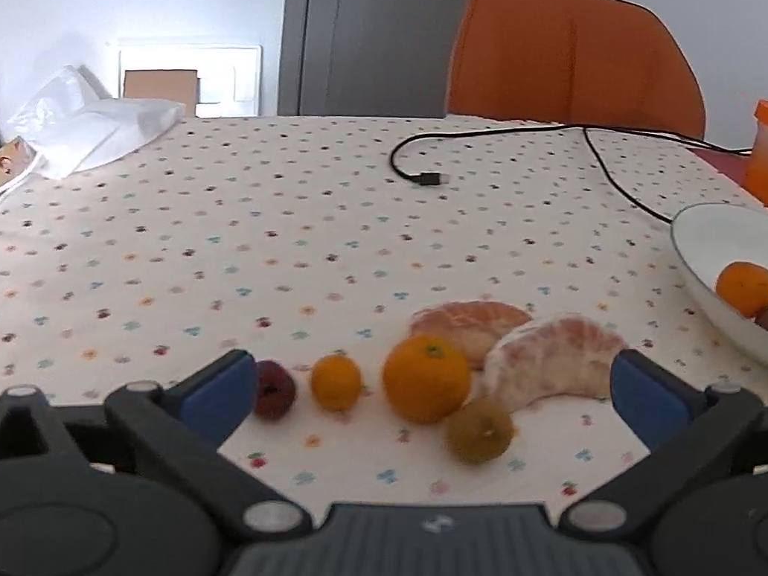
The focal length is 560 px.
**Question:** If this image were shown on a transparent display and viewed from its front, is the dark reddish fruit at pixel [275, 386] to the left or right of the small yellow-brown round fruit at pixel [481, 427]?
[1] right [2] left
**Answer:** [2]

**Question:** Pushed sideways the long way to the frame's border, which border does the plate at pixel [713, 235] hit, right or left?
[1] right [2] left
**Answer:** [2]

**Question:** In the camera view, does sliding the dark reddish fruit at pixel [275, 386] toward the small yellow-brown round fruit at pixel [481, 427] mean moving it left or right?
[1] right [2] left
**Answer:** [1]

